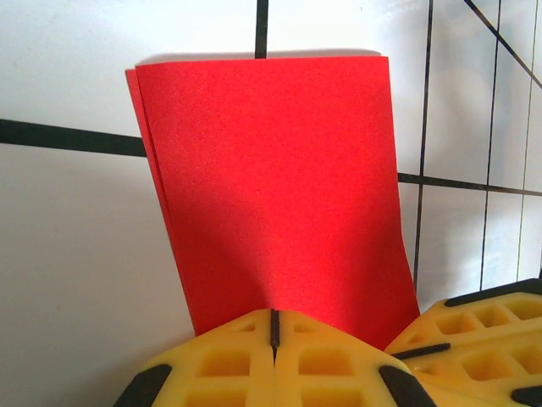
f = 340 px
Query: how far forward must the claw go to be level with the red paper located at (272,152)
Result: about 2.0 cm
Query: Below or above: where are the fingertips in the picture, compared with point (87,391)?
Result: above
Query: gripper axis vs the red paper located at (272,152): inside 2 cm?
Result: nope
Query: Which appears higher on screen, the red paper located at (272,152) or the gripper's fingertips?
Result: the red paper located at (272,152)
